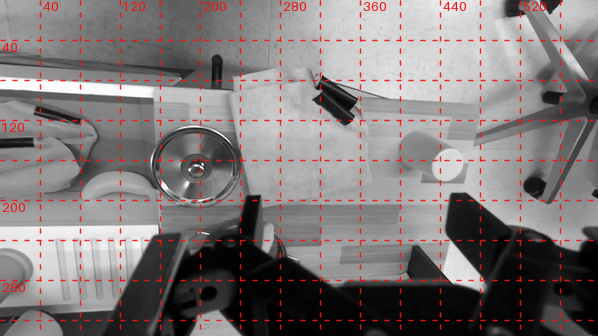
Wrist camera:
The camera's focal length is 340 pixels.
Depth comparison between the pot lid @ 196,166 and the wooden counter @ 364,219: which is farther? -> the wooden counter
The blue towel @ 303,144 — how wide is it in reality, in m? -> around 0.156 meters
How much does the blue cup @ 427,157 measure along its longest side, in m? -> around 0.081 meters
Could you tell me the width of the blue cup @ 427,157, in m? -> around 0.042 meters
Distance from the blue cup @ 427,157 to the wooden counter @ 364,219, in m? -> around 0.131 meters
